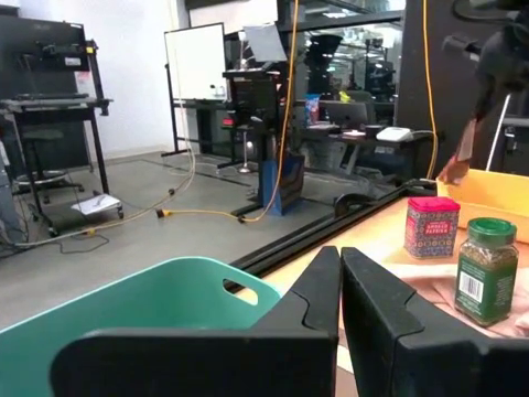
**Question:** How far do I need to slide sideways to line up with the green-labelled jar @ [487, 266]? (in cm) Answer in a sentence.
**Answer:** The lateral shift required before the jaws line up with the green-labelled jar @ [487, 266] is 17.3 centimeters right.

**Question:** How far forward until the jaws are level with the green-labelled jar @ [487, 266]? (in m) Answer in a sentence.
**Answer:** In the pointing direction, the distance still to close between the jaws and the green-labelled jar @ [487, 266] is 0.204 meters.

